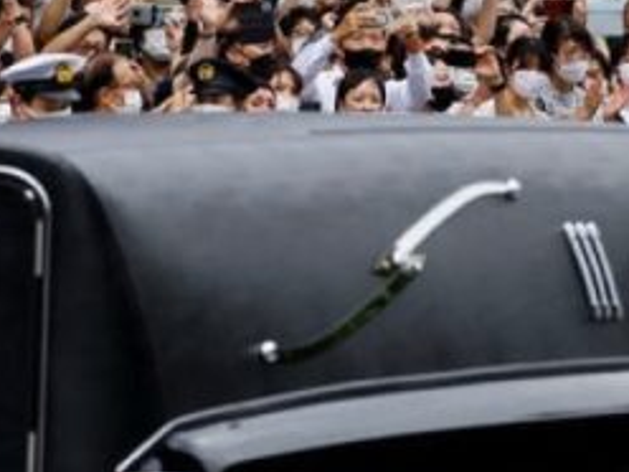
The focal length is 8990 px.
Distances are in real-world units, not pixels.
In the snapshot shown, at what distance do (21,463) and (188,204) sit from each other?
2.61ft

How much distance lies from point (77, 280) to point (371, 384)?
107cm

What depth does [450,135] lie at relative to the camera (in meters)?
23.2

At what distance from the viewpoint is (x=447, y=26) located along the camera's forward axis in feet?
137

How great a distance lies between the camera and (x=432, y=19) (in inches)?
1638

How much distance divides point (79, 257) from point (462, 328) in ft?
5.37

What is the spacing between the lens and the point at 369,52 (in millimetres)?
39488

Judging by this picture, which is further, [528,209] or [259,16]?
[259,16]

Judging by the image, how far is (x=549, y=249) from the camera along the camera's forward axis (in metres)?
23.2

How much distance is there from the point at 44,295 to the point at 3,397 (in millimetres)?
275

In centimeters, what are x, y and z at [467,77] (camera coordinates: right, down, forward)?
(69, -71, 4051)

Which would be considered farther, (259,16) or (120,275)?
(259,16)

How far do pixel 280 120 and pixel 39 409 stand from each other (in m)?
1.84

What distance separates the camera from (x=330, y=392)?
2190 centimetres

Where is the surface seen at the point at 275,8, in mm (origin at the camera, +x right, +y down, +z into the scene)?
(-187, -1082, 42861)

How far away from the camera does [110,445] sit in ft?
69.6

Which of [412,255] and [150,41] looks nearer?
[412,255]

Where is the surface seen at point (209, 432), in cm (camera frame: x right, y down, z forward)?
(-25, 46, 2127)

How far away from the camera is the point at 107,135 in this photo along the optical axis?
2207cm

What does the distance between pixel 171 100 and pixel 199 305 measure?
14461 mm

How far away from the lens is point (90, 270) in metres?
21.3
